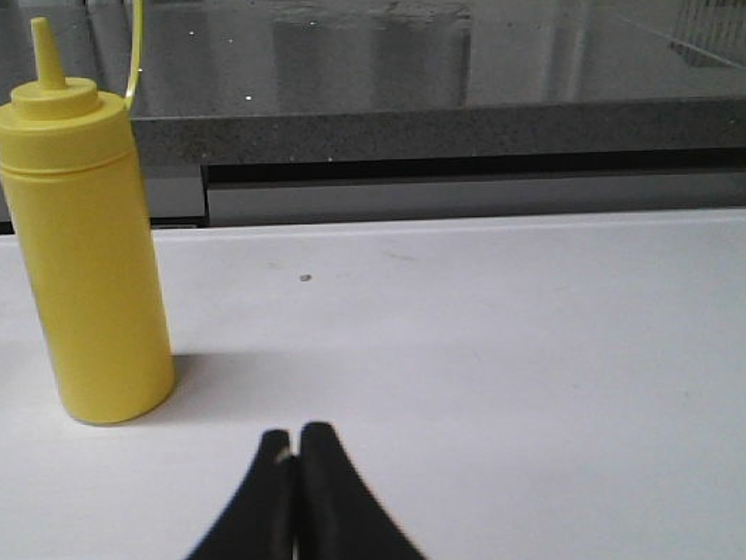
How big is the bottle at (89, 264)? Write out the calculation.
Actual span ≈ 20.1 cm
Edges: (36, 18), (123, 420)
Span in pixels = √((123 − 36)² + (420 − 18)²) = 411 px
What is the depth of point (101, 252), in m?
0.33
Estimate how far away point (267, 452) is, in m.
0.10
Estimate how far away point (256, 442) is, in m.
0.36
